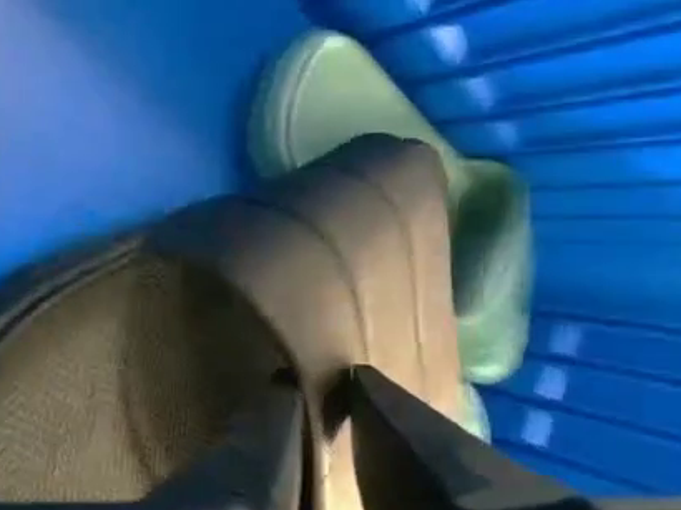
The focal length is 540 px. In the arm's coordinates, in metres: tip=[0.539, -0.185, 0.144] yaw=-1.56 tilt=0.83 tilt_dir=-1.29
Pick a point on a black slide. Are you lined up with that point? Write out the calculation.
Black slide: at (72, 362)
Where the gripper would land, going straight down: (324, 387)
Gap right in the picture ≈ -0.015 m
Gap up in the picture ≈ -0.008 m (measured parallel to the ground, though from here the point appears above the landing spot)
Picture right, in the arm's axes = (cos(yaw), sin(yaw)) = (cos(-1.56), sin(-1.56)) = (0.011, -1.000)
Picture up, in the arm's axes = (-sin(yaw), cos(yaw)) = (1.000, 0.011)
Move = gap right × picture right + gap up × picture up = -0.015 × (0.011, -1.000) + (-0.008) × (1.000, 0.011) = (-0.008, 0.015) m
New position = tip + move = (0.539, -0.185) + (-0.008, 0.015) = (0.531, -0.170) m
Length of the move = √((-0.008)² + 0.015²) = 0.017 m
Lined up (within 0.02 m)? 0.017 < 0.02, so yes
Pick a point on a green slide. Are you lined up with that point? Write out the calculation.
Green slide: at (319, 80)
Where the gripper would land, going straight down: (324, 387)
Gap right in the picture ≈ 0.106 m
Gap up in the picture ≈ 0.090 m
Picture right, in the arm's axes = (cos(yaw), sin(yaw)) = (cos(-1.56), sin(-1.56)) = (0.011, -1.000)
Picture up, in the arm's axes = (-sin(yaw), cos(yaw)) = (1.000, 0.011)
Move = gap right × picture right + gap up × picture up = 0.106 × (0.011, -1.000) + 0.090 × (1.000, 0.011) = (0.091, -0.105) m
New position = tip + move = (0.539, -0.185) + (0.091, -0.105) = (0.630, -0.290) m
Length of the move = √(0.091² + (-0.105)²) = 0.139 m
Lined up (within 0.02 m)? 0.139 ≥ 0.02, so no
